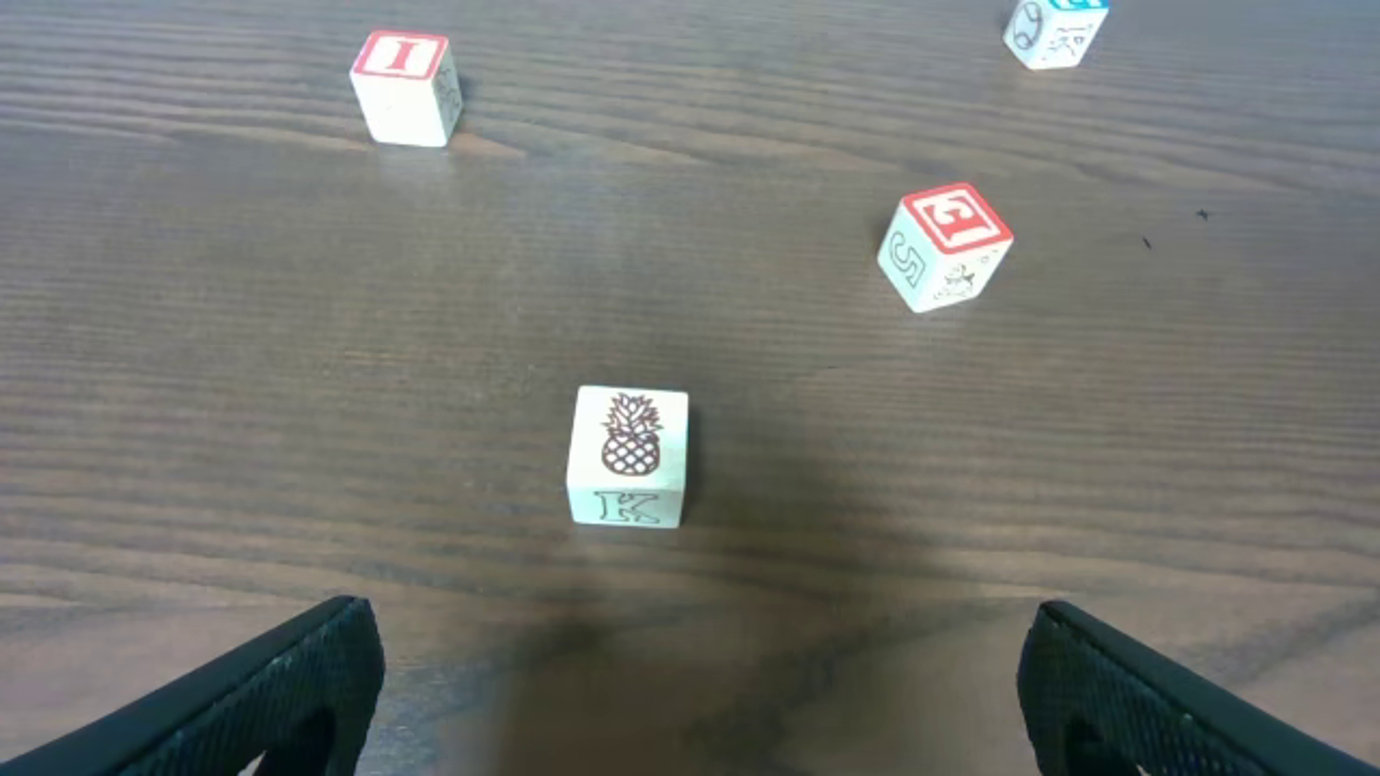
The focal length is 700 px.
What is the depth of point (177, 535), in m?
0.192
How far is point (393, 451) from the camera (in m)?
0.211
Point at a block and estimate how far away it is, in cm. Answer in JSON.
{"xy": [626, 470], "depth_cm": 18.0}
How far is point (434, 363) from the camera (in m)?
0.229
